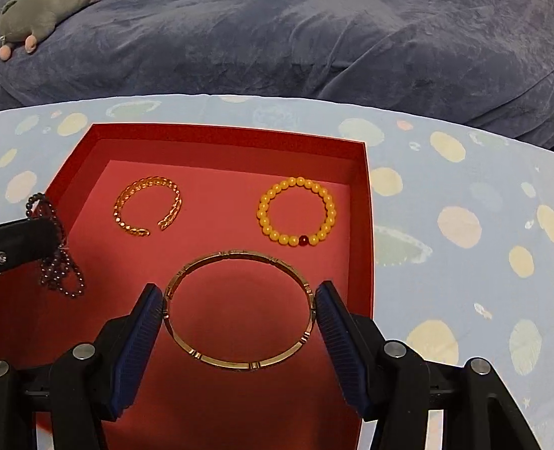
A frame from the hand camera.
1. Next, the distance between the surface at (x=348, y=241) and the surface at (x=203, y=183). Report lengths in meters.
It's about 0.131 m.
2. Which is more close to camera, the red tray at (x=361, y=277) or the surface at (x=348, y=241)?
That's the red tray at (x=361, y=277).
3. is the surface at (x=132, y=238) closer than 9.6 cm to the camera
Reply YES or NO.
NO.
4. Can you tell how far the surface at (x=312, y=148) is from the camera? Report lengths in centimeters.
Close to 23.8 cm.
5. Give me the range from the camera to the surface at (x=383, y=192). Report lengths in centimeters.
26.4 cm, roughly.
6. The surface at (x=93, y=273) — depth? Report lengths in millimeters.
Around 211 mm.
